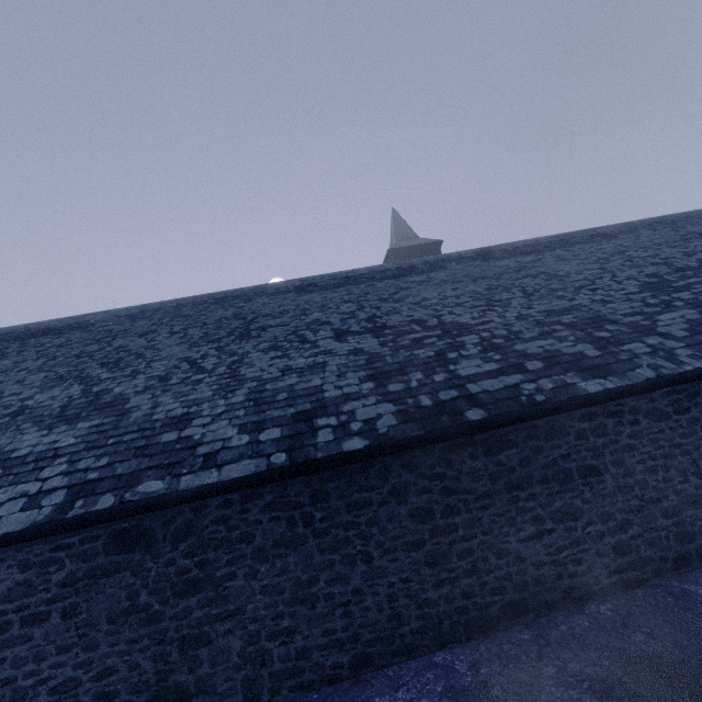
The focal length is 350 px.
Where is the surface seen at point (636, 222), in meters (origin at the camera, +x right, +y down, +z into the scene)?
(12.02, -5.42, 14.77)

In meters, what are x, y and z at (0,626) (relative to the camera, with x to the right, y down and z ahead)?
(-4.59, 3.62, 4.60)

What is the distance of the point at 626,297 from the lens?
8883mm

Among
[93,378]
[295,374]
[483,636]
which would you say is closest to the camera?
[483,636]

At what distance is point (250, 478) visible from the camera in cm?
509

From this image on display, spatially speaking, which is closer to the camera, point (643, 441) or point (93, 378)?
point (643, 441)

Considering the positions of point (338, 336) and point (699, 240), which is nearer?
point (338, 336)

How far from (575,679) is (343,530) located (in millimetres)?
3070

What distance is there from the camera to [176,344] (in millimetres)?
9297

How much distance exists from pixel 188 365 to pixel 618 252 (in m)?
14.1

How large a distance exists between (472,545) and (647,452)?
3375mm

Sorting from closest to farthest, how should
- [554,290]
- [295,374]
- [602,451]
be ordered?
[602,451] < [295,374] < [554,290]

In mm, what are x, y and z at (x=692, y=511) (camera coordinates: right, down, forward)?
(5468, 2572, 5617)

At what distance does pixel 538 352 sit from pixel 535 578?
13.0ft

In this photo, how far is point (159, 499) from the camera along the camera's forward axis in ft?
16.2

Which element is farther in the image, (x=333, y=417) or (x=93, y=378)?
(x=93, y=378)

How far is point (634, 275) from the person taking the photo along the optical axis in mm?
10086

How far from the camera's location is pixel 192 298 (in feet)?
41.1

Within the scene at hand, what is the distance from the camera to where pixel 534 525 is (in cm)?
539

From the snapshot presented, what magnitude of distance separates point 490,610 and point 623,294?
8286 millimetres

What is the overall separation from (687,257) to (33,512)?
16.8m

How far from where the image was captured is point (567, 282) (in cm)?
1034

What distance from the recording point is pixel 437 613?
5.00 m
